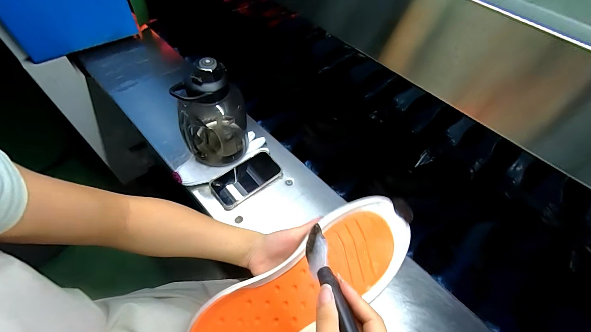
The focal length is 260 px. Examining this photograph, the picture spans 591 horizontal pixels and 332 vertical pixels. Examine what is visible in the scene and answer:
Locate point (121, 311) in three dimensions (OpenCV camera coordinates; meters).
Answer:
(-0.206, 0.172, 0.310)

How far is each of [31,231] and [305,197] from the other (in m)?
0.393

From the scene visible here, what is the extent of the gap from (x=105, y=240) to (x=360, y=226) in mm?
306

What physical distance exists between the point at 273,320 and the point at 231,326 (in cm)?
5.0

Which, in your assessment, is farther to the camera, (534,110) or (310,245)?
(534,110)

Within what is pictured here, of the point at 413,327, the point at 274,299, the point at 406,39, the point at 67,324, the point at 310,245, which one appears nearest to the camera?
the point at 67,324

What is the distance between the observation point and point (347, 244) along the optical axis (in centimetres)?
35.2

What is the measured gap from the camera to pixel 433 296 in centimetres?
44.6

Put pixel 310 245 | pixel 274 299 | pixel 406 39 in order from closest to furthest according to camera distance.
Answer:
pixel 310 245 → pixel 274 299 → pixel 406 39

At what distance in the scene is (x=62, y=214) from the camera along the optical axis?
234 millimetres

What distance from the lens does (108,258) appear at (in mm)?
525

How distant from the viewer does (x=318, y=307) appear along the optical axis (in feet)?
0.712

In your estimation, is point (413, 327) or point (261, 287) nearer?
point (261, 287)

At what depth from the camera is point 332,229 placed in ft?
1.161

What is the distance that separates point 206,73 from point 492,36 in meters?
0.563

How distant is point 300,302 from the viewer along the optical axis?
1.078ft

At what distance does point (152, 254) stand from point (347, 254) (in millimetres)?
251

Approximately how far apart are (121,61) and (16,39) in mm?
259

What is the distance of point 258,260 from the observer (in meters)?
0.357

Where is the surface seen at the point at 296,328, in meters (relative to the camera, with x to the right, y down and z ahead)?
(0.001, 0.198, 0.319)

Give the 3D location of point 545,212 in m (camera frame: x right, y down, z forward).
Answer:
(0.566, 0.105, 0.594)

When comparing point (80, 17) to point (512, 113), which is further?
point (512, 113)

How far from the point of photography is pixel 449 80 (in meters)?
0.628
